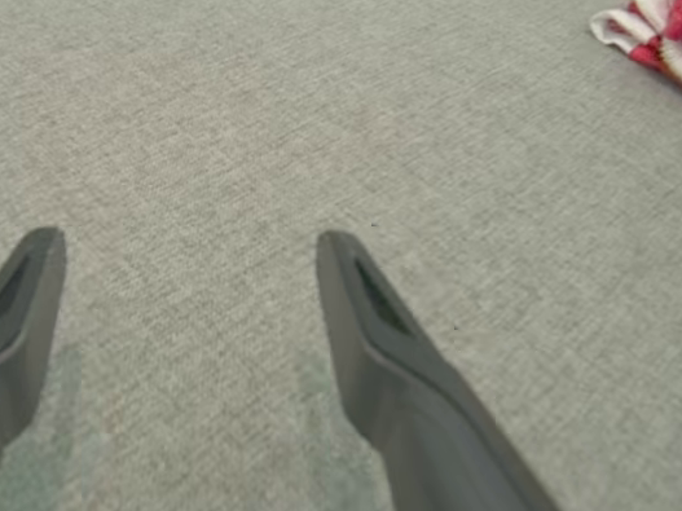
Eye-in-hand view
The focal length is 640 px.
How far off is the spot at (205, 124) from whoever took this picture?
Approximately 17.0 centimeters

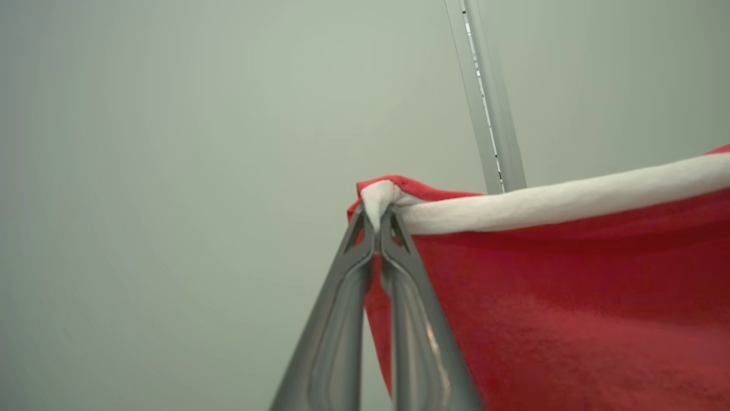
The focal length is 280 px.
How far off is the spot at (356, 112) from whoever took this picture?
Approximately 50.4 centimeters

